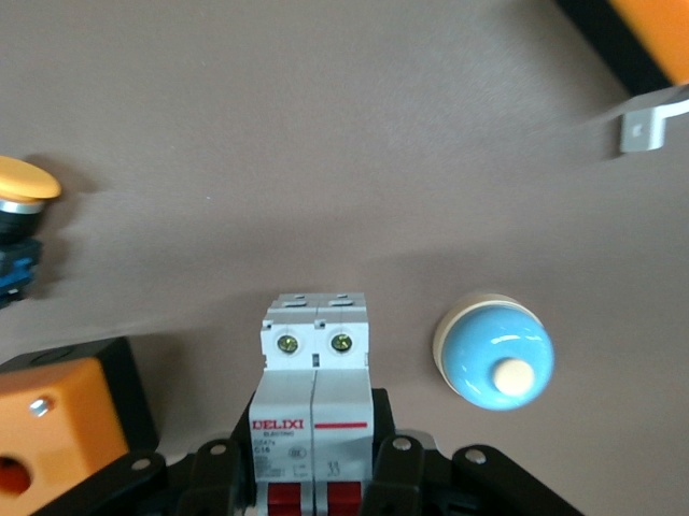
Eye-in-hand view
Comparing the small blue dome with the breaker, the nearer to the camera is the breaker.
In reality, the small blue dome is 6.3cm wide.
